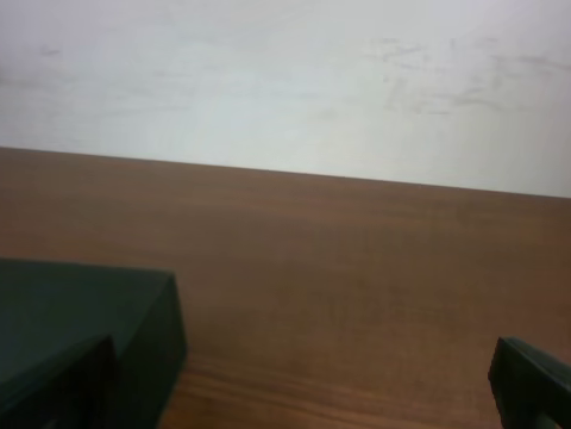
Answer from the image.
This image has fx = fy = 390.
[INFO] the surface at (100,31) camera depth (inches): 24.2
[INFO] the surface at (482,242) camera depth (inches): 18.0
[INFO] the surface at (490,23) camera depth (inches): 19.5
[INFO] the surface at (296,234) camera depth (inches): 18.8
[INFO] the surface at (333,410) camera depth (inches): 10.6
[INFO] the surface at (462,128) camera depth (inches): 22.3
